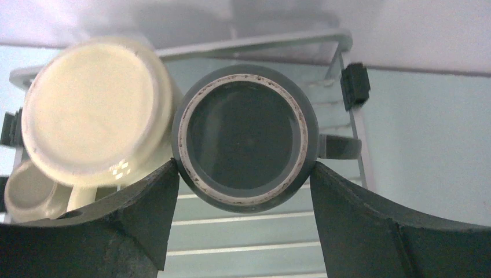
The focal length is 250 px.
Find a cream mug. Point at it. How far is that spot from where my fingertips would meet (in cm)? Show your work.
Where the fingertips would meet: at (244, 167), depth ≈ 14.9 cm
Cream mug: at (103, 98), depth ≈ 15.7 cm
Forward = object depth - fingertip depth = 15.7 - 14.9 = 0.8 cm
Right of the fingertips ≈ -9.0 cm
Down from the fingertips ≈ -4.3 cm
Total distance = √(forward² + right² + down²) = √(0.8² + (-9.0)² + (-4.3)²) = 10.0 cm
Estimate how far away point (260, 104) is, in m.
0.133
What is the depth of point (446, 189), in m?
0.245
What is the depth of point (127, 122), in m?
0.152
